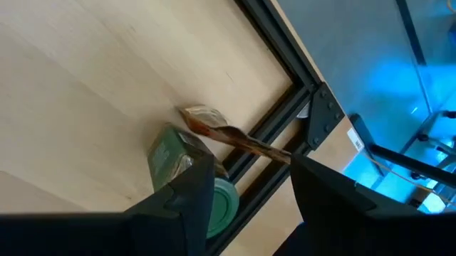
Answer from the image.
To grasp the crinkled brown-orange packet @ (217, 126), the jaws have to slide left.
